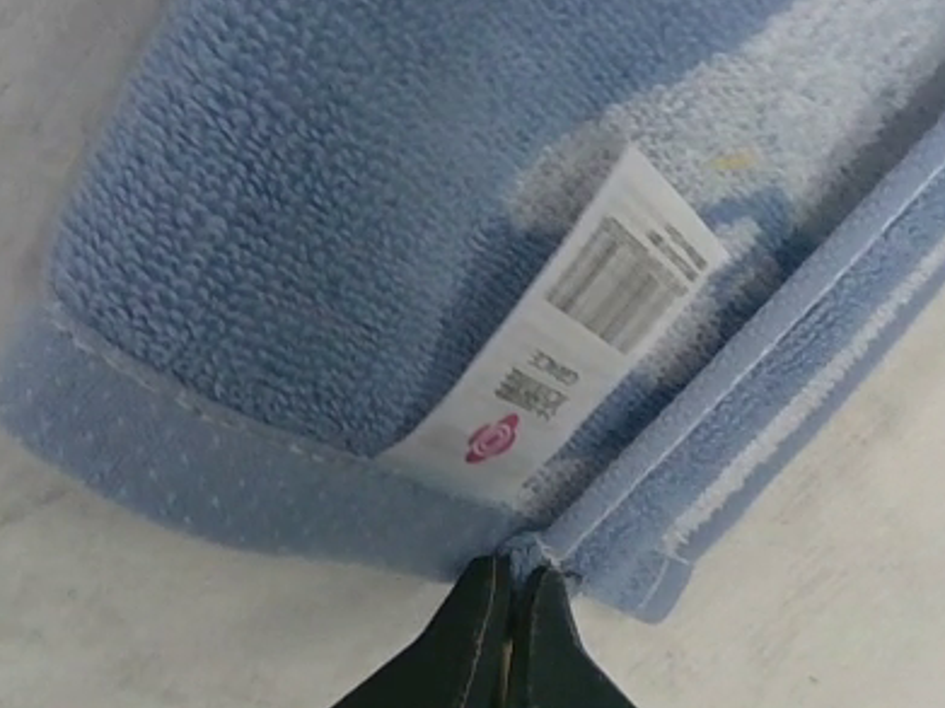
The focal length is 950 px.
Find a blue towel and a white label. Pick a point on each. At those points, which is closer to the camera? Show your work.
Blue towel: at (387, 93), depth ≈ 11.3 cm
White label: at (639, 252), depth ≈ 14.0 cm
Compare the depths: 11.3 < 14.0
Closer to the camera: blue towel
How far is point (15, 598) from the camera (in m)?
0.134
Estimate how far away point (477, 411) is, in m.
0.144
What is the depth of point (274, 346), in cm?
12.6
